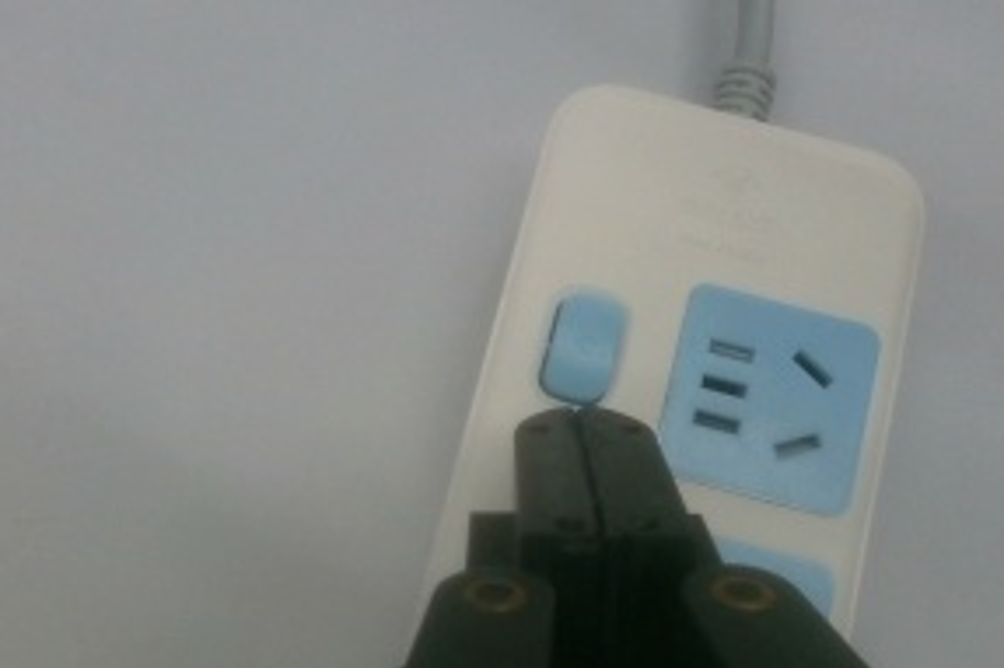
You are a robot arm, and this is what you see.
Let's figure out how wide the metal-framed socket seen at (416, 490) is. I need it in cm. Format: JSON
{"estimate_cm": null}
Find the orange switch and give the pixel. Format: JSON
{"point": null}
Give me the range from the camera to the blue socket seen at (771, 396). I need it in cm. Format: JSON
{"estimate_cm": 12.9}
